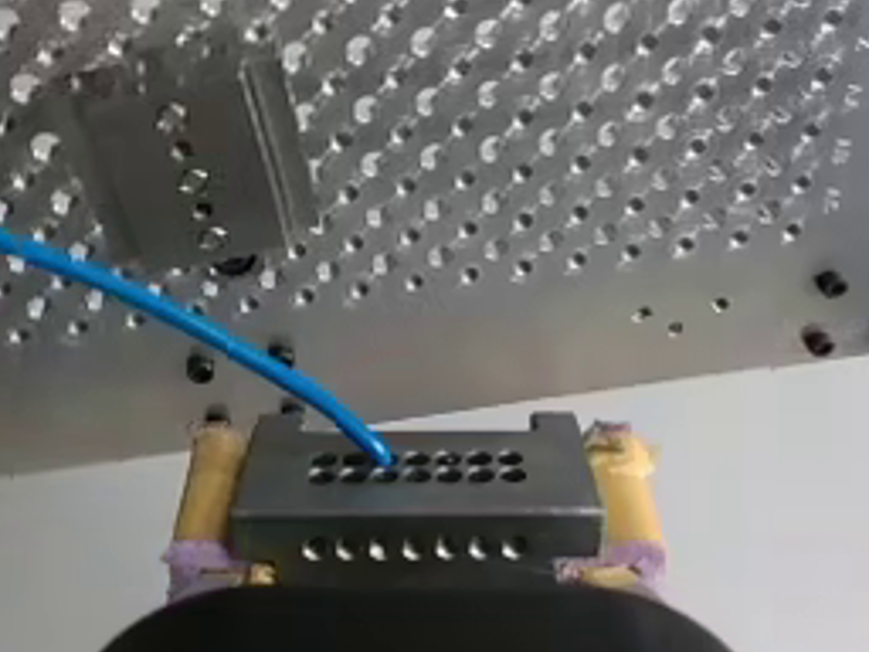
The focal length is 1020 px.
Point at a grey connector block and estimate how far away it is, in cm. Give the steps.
Pixel: (178, 127)
Edges: (152, 53), (215, 261)
Size in the image = √((215 - 152)² + (261 - 53)²) = 217 px
Real size ≈ 4.4 cm
Distance from the camera = focal length · real size / size in the image = 1020 · 4.4 / 217 = 20.7 cm
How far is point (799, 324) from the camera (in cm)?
40.5
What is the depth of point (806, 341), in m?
0.41
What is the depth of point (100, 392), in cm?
37.6
